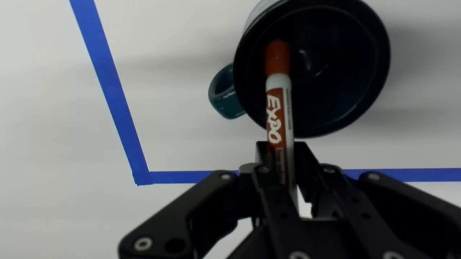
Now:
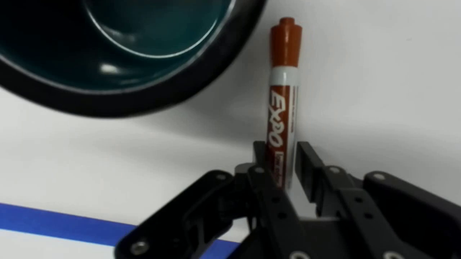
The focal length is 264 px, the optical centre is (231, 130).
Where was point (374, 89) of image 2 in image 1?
[445, 61]
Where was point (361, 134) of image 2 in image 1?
[438, 92]
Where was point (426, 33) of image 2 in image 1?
out of view
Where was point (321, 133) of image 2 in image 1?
[406, 99]
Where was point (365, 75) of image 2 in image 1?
[437, 54]
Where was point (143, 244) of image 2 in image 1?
on the gripper
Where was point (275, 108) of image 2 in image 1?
moved
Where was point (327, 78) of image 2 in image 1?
[407, 64]
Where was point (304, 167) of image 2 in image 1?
on the gripper
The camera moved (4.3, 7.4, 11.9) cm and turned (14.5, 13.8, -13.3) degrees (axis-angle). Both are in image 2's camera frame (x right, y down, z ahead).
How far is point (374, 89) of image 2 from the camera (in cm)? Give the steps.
In image 1: (445, 61)
Lens distortion: small
With the camera's turn undone = (445, 61) rotated by (-14.5, -13.8, 13.3) degrees = (355, 170)
Parallax in y = 170 − 89 = 81 px
Pixels from centre = 170 − 130 = 40 px
Depth = (focal length × move down − pixels from centre × move ahead) / parallax = (264 × 7.4 − 40 × 11.9) / 81 = (1953.6 − 476) / 81 = 1477.6 / 81 = 18.2 cm
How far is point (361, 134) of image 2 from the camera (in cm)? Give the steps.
In image 1: (438, 92)
Lens distortion: small
With the camera's turn undone = (438, 92) rotated by (-14.5, -13.8, 13.3) degrees = (348, 196)
Parallax in y = 196 − 134 = 62 px
Pixels from centre = 196 − 130 = 66 px
Depth = (focal length × move down − pixels from centre × move ahead) / parallax = (264 × 7.4 − 66 × 11.9) / 62 = (1953.6 − 785.4) / 62 = 1168.2 / 62 = 18.8 cm
